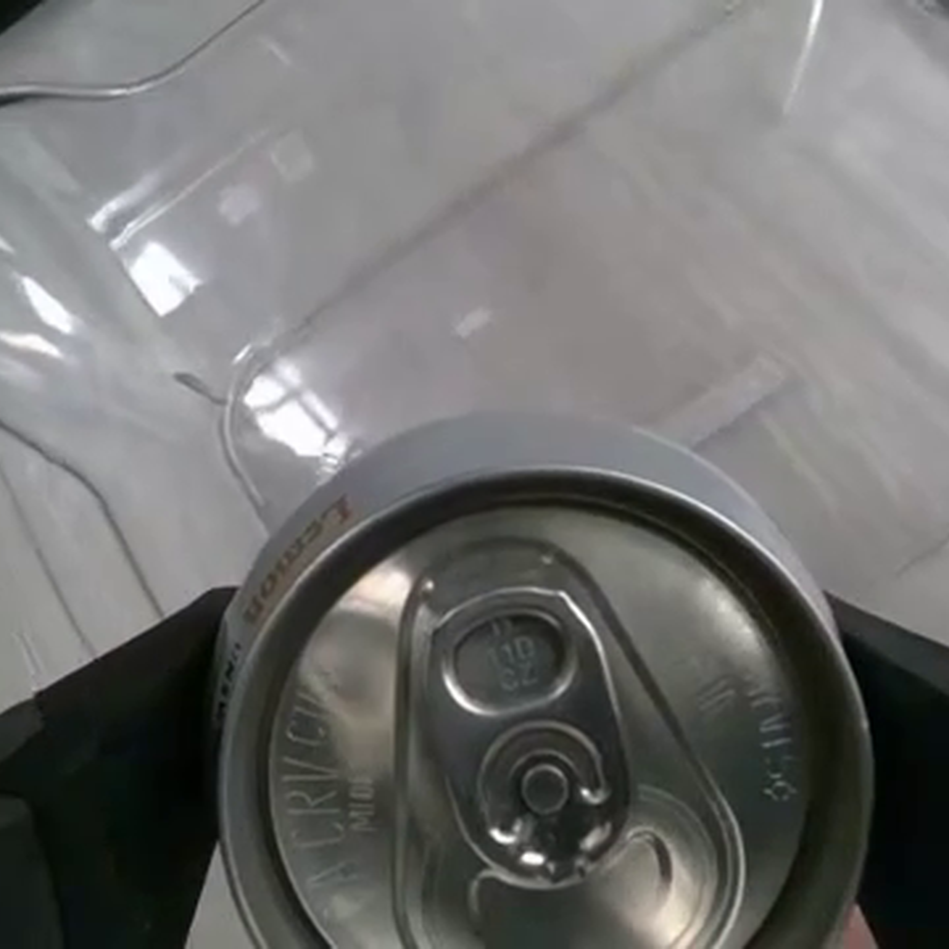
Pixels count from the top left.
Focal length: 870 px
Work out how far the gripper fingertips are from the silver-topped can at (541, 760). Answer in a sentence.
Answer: Measured at the fingertips, my distance to the silver-topped can at (541, 760) is 3.8 centimetres.
